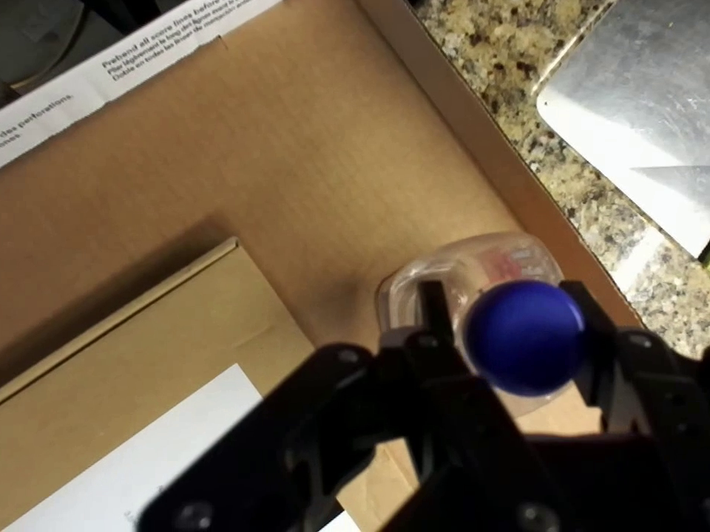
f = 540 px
Is the width of the blue cap at (523, 340) smaller than 0.078 m?
Answer: yes
Determine whether the blue cap at (523, 340) must move left or right to become horizontally centred in the image.
Answer: left
